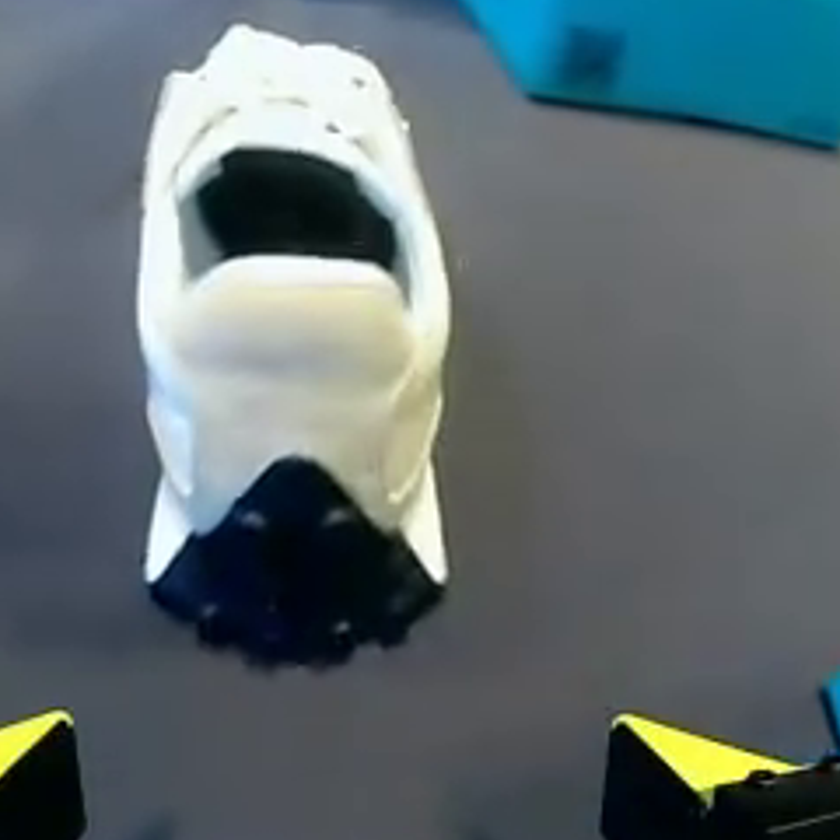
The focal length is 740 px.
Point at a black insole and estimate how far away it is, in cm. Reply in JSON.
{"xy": [271, 197], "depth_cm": 18.4}
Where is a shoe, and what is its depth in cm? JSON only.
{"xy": [292, 309], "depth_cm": 14.5}
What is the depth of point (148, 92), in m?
0.427
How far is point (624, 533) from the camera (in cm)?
25.4
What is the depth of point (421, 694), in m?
0.215
